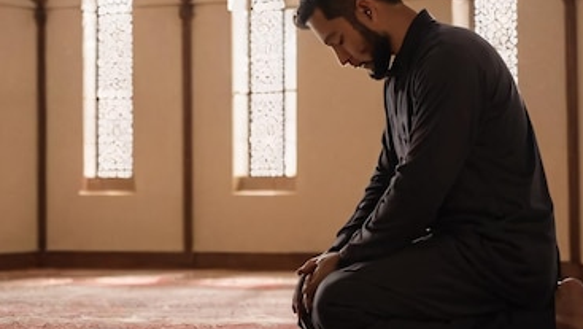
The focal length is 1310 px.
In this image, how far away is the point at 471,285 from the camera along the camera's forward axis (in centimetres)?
503

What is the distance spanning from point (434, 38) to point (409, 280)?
933mm

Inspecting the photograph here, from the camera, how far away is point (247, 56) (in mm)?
13373

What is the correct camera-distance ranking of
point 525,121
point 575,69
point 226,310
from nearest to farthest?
1. point 525,121
2. point 226,310
3. point 575,69

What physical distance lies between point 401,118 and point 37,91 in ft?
28.7

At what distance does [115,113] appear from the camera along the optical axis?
1358cm

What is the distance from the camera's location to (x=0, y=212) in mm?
13115

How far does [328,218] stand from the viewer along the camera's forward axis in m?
12.6

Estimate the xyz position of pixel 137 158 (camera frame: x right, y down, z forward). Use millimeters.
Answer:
(-1570, -63, 13280)

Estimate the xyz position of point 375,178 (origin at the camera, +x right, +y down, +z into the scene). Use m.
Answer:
(0.35, 0.06, 5.50)

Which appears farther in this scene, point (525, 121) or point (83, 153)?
point (83, 153)

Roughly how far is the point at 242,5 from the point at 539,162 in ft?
27.8

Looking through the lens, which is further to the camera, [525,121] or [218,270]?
[218,270]

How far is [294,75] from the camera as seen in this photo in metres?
13.2

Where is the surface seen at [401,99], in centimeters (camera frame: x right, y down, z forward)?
(43, -26, 521)

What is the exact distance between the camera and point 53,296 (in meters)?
9.68

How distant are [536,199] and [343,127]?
749cm

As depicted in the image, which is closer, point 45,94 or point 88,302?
point 88,302

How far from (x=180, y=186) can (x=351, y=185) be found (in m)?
1.81

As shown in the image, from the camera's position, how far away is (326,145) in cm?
1260

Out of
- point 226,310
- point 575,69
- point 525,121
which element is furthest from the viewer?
point 575,69

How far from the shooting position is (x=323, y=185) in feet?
41.4

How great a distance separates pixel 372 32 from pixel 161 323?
2592 millimetres
